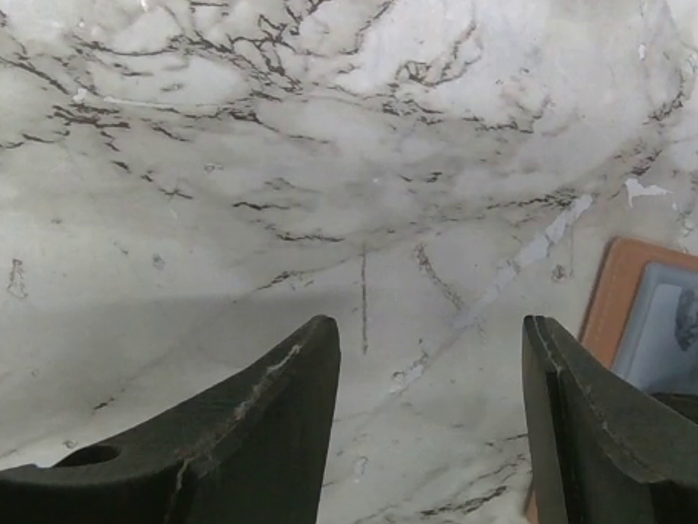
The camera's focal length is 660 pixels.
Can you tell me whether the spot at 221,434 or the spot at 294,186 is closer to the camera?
the spot at 221,434
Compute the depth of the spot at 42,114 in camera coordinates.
15.9 centimeters
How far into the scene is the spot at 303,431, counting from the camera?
11.6 centimeters
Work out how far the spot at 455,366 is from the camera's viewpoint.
20.3 centimeters
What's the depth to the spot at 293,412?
10.8 centimeters
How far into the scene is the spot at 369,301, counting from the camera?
19.0 centimeters
